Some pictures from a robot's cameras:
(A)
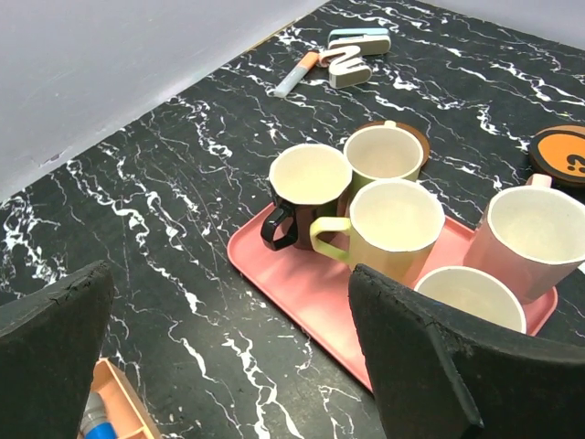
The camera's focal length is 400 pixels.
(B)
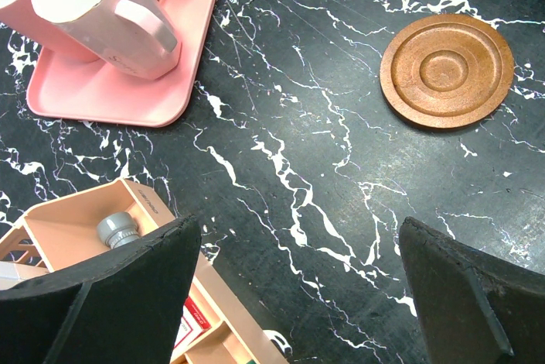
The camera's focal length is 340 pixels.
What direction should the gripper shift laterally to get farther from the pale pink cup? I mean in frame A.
left
